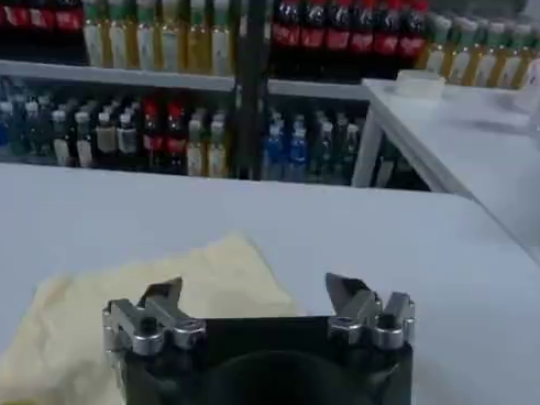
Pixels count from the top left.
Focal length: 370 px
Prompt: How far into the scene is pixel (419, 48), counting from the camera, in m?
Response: 1.068 metres

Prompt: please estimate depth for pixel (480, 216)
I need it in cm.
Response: 39.3 centimetres

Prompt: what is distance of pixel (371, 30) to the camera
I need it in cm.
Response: 104.1 centimetres

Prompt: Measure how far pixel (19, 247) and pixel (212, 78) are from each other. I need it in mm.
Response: 881 millimetres

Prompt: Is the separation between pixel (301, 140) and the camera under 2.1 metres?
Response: Yes

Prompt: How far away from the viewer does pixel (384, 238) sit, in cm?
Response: 33.7 centimetres

